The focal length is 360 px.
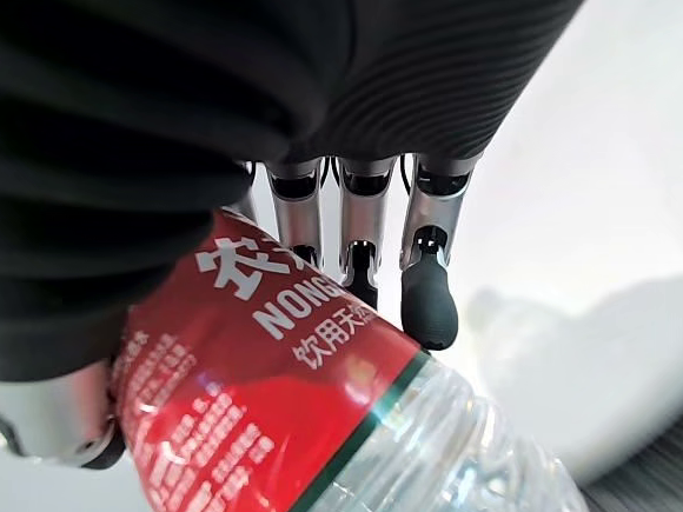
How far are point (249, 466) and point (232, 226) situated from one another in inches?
2.21

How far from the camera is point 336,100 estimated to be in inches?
2.47

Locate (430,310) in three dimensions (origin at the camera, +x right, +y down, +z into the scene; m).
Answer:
(0.029, 0.018, 0.116)

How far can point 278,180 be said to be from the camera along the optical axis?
0.114 m

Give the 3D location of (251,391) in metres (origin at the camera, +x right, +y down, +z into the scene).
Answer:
(-0.018, 0.027, 0.069)

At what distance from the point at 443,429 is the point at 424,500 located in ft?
0.047

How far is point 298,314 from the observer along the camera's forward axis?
0.082 metres

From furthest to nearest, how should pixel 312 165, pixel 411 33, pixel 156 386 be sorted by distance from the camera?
pixel 312 165
pixel 156 386
pixel 411 33

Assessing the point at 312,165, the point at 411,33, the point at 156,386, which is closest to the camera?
the point at 411,33

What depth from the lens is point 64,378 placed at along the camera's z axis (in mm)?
64

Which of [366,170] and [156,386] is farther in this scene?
[366,170]

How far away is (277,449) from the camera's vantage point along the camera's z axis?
66 mm

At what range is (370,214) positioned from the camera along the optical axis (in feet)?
0.448

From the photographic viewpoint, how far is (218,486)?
0.215 feet

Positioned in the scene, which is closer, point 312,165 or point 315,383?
point 315,383

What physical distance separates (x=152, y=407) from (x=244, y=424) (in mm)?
21

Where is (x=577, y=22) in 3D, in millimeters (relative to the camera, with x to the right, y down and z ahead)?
(179, -177, 283)

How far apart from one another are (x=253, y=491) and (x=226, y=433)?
0.038ft

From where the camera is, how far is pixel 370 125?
0.233ft

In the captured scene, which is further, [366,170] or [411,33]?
[366,170]

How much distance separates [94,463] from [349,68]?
0.098 meters

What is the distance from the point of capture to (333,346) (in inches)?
3.07
